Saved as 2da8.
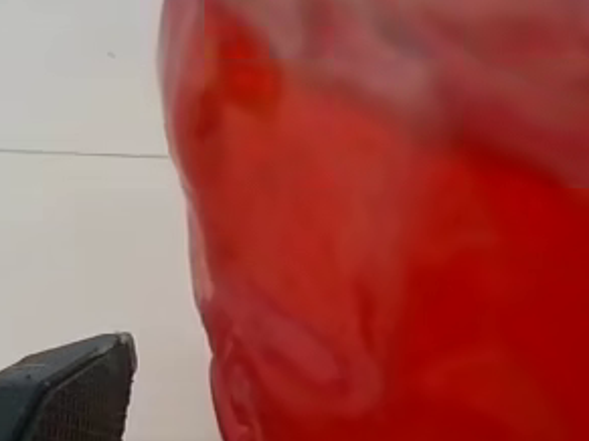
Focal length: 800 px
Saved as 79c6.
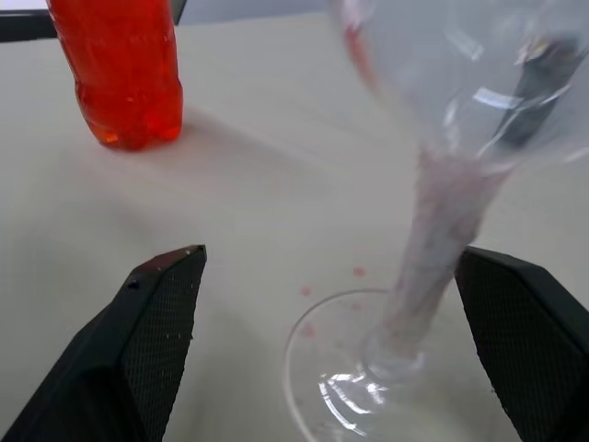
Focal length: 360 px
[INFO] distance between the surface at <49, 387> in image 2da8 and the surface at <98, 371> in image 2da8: 1.2 centimeters
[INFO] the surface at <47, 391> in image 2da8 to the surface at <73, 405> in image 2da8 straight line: 0.5 centimeters
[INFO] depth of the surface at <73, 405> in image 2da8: 7.9 centimeters
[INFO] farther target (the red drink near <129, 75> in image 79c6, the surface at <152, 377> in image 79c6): The red drink near <129, 75> in image 79c6
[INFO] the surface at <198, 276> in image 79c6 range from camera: 9.8 centimeters
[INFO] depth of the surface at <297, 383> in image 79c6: 12.3 centimeters
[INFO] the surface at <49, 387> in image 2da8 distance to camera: 7.6 centimeters
